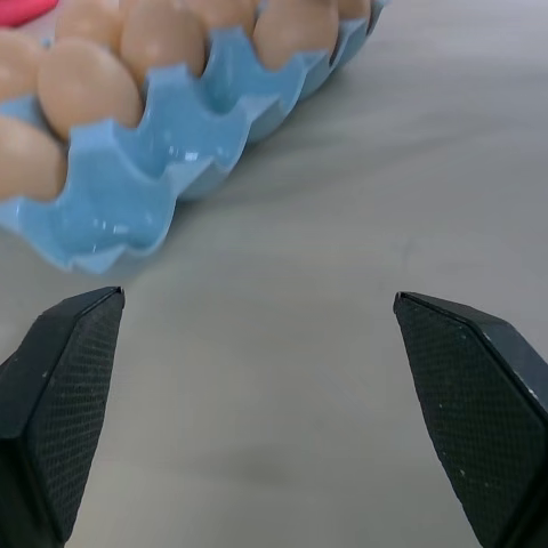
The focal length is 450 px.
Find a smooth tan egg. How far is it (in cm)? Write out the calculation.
Location: (87, 86)
Opposite edges: (38, 93), (132, 77)
Size in pixels = sqrt((132 - 38)**2 + (93 - 77)**2) = 95 px
Actual size ~ 3.9 cm
Distance from the camera = focal length * actual size / size in pixels = 450 * 3.9 / 95 = 18.5 cm
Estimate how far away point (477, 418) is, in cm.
7.1
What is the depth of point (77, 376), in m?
0.073
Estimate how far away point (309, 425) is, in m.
0.112
